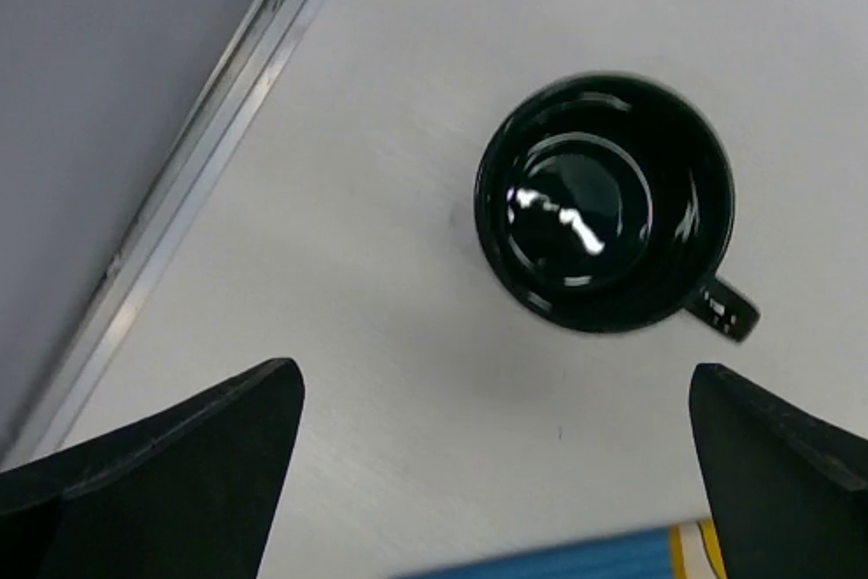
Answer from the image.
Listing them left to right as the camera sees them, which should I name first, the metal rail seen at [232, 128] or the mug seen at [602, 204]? the metal rail
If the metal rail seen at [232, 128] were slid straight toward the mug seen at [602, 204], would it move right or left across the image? right
